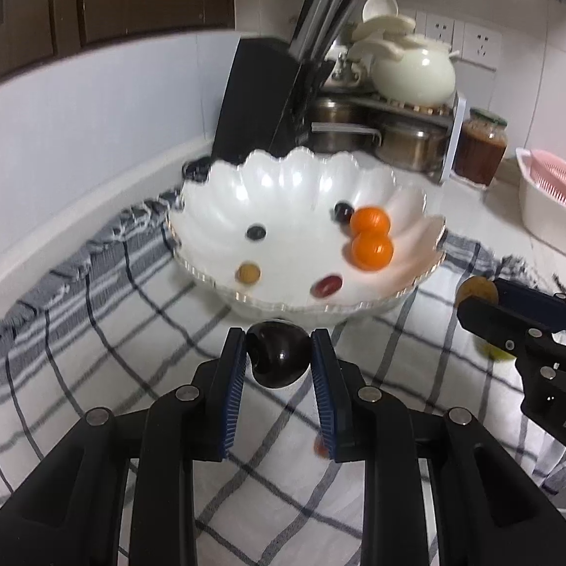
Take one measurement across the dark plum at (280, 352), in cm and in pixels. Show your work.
Physical span ~ 2.9 cm
Edge pixels: (271, 319), (290, 385)
Span in the image = sqrt((290 - 271)**2 + (385 - 319)**2) = 69 px
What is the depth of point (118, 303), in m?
0.288
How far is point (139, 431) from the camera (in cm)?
6.7
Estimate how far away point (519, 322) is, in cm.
10.1
